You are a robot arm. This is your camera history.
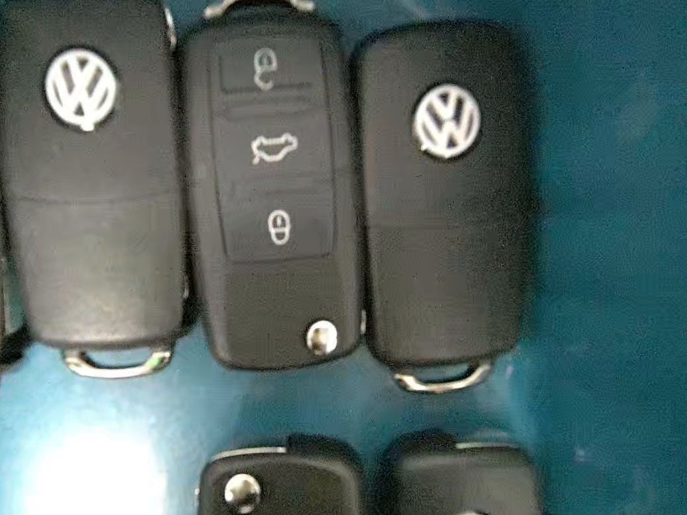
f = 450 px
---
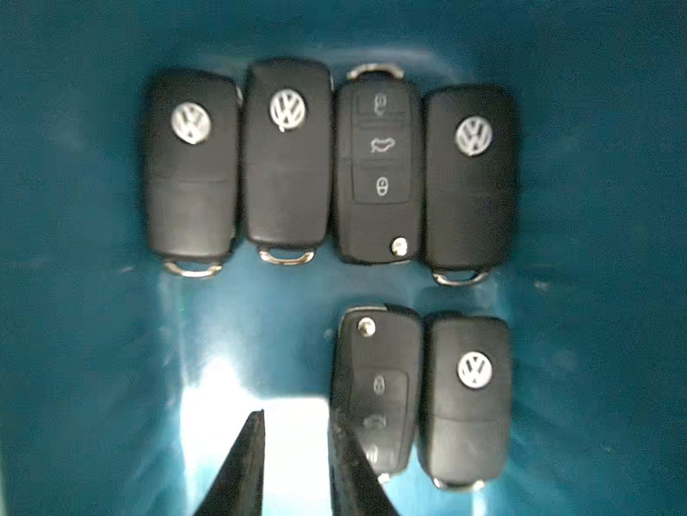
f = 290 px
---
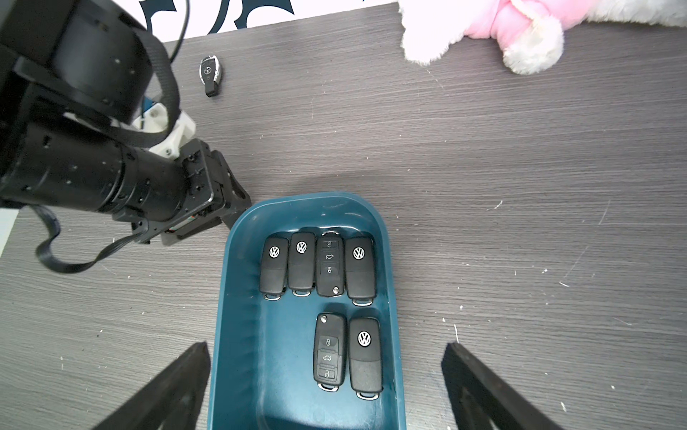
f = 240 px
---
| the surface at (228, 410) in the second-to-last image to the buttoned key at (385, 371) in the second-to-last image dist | 2.5 inches. |
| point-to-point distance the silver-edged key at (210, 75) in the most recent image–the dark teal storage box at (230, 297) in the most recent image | 14.5 inches. |
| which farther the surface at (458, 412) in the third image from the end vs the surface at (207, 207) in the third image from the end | The surface at (458, 412) in the third image from the end. |
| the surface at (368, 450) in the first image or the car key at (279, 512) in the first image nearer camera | The car key at (279, 512) in the first image. |
